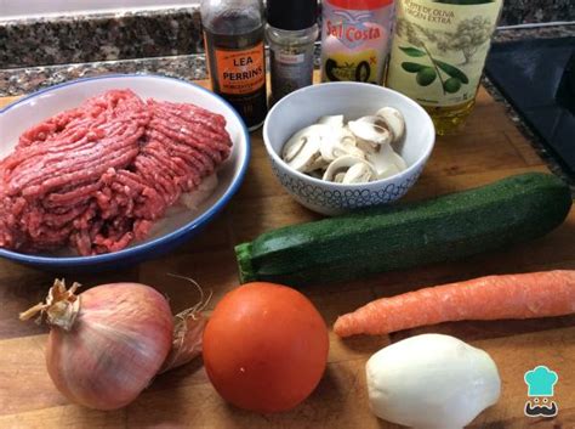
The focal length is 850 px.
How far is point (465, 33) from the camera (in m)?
0.65
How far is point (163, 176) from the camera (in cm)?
61.2
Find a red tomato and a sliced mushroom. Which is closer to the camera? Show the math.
Red tomato: at (265, 348), depth ≈ 52.2 cm
Sliced mushroom: at (348, 171), depth ≈ 61.9 cm
Comparison: 52.2 < 61.9
Closer to the camera: red tomato
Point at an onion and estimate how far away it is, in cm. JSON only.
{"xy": [113, 340], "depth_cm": 52.3}
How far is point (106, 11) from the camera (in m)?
0.80
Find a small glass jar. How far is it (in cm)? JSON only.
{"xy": [290, 58], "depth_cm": 70.0}
